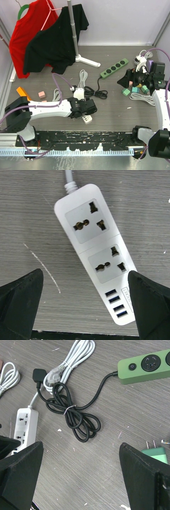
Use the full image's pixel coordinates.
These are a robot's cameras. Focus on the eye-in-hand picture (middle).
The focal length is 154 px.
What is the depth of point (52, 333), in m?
0.222
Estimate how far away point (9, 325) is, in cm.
8.5
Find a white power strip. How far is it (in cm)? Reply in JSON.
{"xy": [96, 248], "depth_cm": 15.7}
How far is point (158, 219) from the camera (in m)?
0.180
